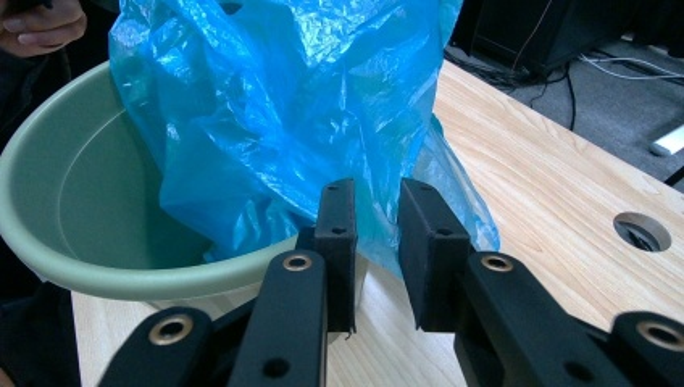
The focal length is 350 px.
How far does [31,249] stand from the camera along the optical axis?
0.138 meters

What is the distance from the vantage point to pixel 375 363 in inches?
11.24

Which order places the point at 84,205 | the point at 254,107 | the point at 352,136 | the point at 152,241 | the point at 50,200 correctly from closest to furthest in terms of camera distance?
the point at 352,136, the point at 254,107, the point at 50,200, the point at 84,205, the point at 152,241

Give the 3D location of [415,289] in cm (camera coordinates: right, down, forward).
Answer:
(1.8, 2.3, 8.4)

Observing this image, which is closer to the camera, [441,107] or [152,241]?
[152,241]

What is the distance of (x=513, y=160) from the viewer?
43.2 cm

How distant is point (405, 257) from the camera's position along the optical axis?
0.310 feet

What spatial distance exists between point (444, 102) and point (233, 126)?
41.9cm

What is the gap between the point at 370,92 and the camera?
0.432 ft

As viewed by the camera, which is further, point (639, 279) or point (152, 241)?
point (639, 279)

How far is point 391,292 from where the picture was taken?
0.326m

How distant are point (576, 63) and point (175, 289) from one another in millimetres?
2066

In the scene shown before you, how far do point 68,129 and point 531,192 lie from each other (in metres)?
0.428

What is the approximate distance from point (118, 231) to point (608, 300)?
15.96 inches

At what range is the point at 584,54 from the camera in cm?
168.6

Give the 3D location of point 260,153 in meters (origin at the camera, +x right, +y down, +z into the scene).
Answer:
(-0.037, -0.018, 0.161)

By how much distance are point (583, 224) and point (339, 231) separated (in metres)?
0.385

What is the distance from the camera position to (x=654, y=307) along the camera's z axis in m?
0.305

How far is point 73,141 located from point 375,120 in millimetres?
199

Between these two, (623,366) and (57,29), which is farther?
(57,29)

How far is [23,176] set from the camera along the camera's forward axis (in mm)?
175

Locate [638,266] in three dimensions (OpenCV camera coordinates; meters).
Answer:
(0.283, 0.070, 0.331)

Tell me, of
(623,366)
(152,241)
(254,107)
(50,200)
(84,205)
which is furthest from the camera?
(152,241)
